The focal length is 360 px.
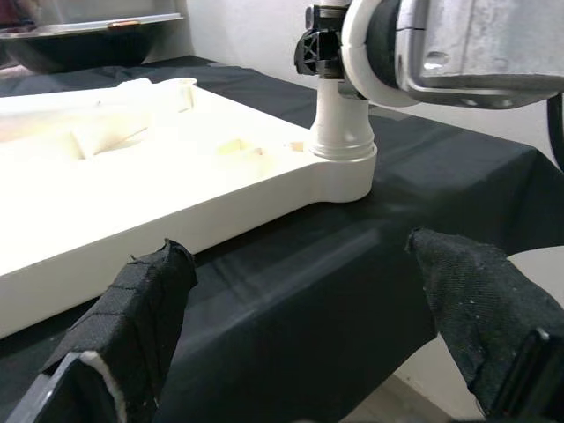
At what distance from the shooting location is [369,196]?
302 mm

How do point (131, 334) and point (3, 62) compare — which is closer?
point (131, 334)

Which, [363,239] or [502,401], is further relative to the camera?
[363,239]

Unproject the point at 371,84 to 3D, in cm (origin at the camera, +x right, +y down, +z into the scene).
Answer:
(5.1, -7.7, 21.5)

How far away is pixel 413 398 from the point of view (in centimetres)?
84.5

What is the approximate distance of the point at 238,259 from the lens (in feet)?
0.785

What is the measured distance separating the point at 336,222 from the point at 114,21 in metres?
0.812

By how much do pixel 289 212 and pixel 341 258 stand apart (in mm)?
66

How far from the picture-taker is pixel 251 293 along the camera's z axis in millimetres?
214

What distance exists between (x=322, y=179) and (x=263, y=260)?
0.085 m

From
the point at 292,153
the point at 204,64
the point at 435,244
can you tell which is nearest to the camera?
the point at 435,244

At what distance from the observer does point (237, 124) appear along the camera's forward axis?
0.401 m

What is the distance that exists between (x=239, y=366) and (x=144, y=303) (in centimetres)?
14.1

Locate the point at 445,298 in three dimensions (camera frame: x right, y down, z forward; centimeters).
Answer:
(3.9, 2.1, 8.7)

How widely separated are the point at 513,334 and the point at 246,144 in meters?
0.323

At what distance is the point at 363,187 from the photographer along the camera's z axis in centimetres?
29.3

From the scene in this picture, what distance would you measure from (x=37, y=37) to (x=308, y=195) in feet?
2.927

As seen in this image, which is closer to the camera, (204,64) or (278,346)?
(278,346)

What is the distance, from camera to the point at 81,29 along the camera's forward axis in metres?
0.775

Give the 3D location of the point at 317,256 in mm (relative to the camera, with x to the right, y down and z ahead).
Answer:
(21, 29, 237)

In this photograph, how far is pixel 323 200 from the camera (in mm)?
292

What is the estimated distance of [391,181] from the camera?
32.1cm

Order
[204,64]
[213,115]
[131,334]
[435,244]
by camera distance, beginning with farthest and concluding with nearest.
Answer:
[204,64] → [213,115] → [435,244] → [131,334]
